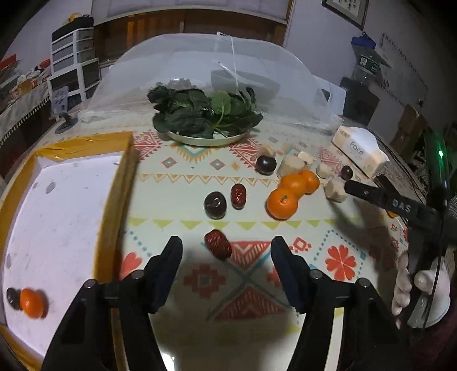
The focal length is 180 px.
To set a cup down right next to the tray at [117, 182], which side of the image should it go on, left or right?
Left.

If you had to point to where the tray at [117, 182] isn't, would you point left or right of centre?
Right.

